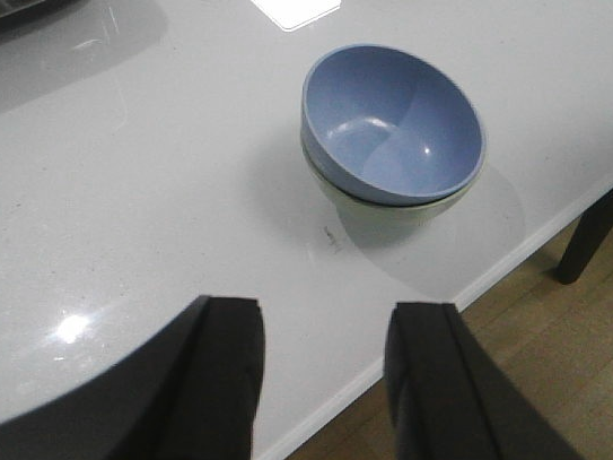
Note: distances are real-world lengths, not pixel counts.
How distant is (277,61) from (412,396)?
0.47 metres

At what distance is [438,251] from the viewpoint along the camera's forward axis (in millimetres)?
407

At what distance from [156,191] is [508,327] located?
38.66 inches

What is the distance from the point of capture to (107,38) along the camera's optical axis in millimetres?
545

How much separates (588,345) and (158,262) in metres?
1.08

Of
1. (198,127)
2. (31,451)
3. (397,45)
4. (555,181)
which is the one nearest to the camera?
(31,451)

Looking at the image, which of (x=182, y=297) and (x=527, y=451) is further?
(x=182, y=297)

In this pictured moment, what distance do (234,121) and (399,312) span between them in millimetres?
397

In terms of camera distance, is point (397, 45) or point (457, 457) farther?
point (397, 45)

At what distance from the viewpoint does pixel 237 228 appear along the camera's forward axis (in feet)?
1.38

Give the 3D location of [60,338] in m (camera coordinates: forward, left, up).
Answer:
(0.378, 0.162, -0.071)

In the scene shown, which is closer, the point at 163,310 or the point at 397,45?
the point at 163,310

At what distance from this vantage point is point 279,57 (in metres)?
0.53

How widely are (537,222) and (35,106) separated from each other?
431 mm

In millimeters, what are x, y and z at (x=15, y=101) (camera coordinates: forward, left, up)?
(497, 256, 113)

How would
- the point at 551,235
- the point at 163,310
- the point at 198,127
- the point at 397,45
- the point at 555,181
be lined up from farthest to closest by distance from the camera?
the point at 397,45 > the point at 198,127 > the point at 555,181 > the point at 551,235 > the point at 163,310

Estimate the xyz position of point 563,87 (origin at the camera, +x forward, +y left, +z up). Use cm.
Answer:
(49.6, -23.5, 13.0)

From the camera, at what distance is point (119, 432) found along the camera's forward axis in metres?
0.07

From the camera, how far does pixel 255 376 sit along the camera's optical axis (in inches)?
4.01

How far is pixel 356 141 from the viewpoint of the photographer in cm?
43.6

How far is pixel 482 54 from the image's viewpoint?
1.712ft

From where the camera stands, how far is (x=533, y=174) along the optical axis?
0.44m

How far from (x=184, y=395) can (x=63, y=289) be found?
343 millimetres
